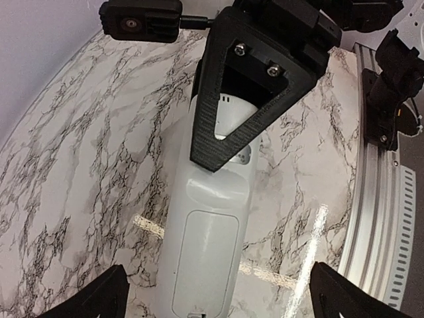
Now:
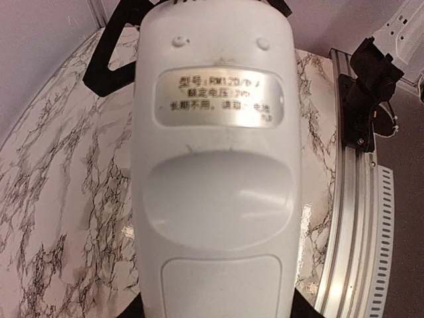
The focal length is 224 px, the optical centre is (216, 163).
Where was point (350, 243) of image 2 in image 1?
[368, 246]
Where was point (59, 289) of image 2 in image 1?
[58, 272]
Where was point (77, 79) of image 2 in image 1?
[94, 63]
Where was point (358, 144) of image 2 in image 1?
[381, 141]
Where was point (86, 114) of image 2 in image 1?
[100, 97]
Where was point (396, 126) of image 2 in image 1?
[420, 126]
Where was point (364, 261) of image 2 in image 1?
[381, 267]
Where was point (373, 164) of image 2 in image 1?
[396, 164]
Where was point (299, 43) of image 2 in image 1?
hidden
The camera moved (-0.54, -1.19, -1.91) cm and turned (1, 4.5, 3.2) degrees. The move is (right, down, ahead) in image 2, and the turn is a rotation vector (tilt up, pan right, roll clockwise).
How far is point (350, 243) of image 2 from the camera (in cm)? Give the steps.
In image 1: (368, 246)
Lens distortion: too large to triangulate
Estimated depth ≈ 27.7 cm
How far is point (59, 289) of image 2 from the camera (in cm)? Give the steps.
In image 1: (58, 272)
Lens distortion: too large to triangulate
Estimated depth ≈ 24.9 cm
